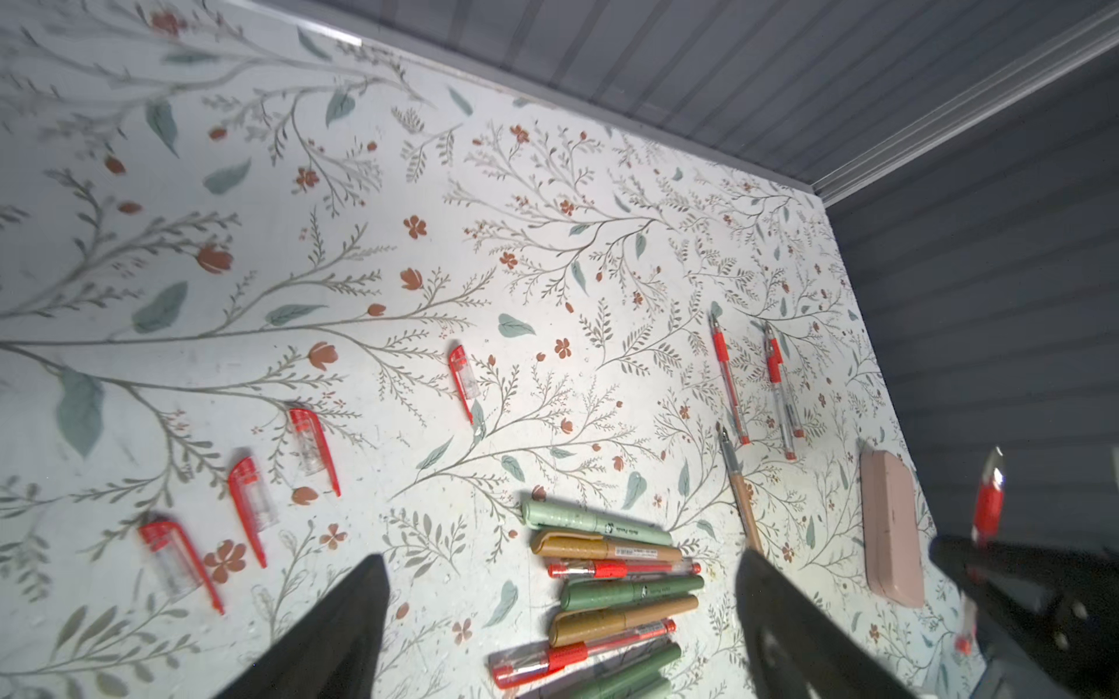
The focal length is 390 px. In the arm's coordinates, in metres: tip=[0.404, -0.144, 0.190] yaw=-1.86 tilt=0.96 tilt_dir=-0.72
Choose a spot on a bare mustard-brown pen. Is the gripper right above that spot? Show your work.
Bare mustard-brown pen: pixel (557, 542)
Spot straight below the gripper: (412, 536)
Offset right in the image ≈ 0.093 m
Offset up in the image ≈ -0.006 m
Image right, in the arm's axes = (cos(yaw), sin(yaw)) = (cos(-1.86), sin(-1.86)) = (-0.285, -0.958)
Image up, in the arm's axes = (-sin(yaw), cos(yaw)) = (0.958, -0.285)
Move = offset right × image right + offset up × image up = 0.093 × (-0.285, -0.958) + (-0.006) × (0.958, -0.285) = (-0.032, -0.087) m
Target = tip + move = (0.404, -0.144) + (-0.032, -0.087) = (0.372, -0.231) m
Distance to move = √((-0.032)² + (-0.087)²) = 0.093 m
Lined up (within 0.02 m)? 0.093 ≥ 0.02, so no
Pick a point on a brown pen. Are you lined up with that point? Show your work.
Brown pen: pixel (577, 627)
Spot straight below the gripper: (412, 536)
Offset right in the image ≈ 0.110 m
Offset up in the image ≈ -0.054 m
Image right, in the arm's axes = (cos(yaw), sin(yaw)) = (cos(-1.86), sin(-1.86)) = (-0.285, -0.958)
Image up, in the arm's axes = (-sin(yaw), cos(yaw)) = (0.958, -0.285)
Move = offset right × image right + offset up × image up = 0.110 × (-0.285, -0.958) + (-0.054) × (0.958, -0.285) = (-0.083, -0.090) m
Target = tip + move = (0.404, -0.144) + (-0.083, -0.090) = (0.321, -0.234) m
Distance to move = √((-0.083)² + (-0.090)²) = 0.122 m
Lined up (within 0.02 m)? 0.122 ≥ 0.02, so no
